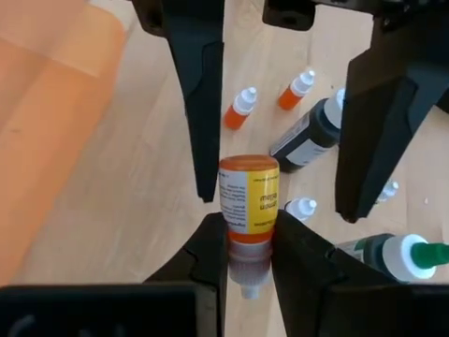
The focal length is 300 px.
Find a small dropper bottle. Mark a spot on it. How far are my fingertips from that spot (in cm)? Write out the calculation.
Where the fingertips would meet: at (248, 222), depth ≈ 10.9 cm
Small dropper bottle: at (301, 85), depth ≈ 29.6 cm
Forward = object depth - fingertip depth = 29.6 - 10.9 = 18.7 cm
Right of the fingertips ≈ 7.0 cm
Down from the fingertips ≈ -10.1 cm
Total distance = sqrt(forward^2 + right^2 + down^2) = sqrt(18.7^2 + 7.0^2 + (-10.1)^2) = 22.4 cm
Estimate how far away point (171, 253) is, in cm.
22.4
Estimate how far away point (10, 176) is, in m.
0.207
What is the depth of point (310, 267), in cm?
6.6
